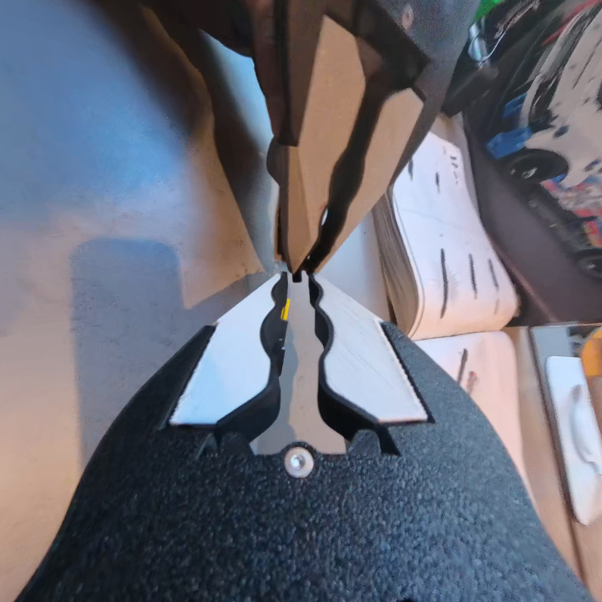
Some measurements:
### Roughly how far is the surface at x=276, y=24 from the surface at x=447, y=256 in the actual scene?
~231mm

### Roughly how far is the surface at x=82, y=173 from the surface at x=174, y=342 in the actual scene?
~102mm

### Roughly how far is the surface at x=199, y=363 from the surface at x=470, y=217 in the actual scene?
~370mm

### What's the depth to the surface at x=82, y=173?
~135mm

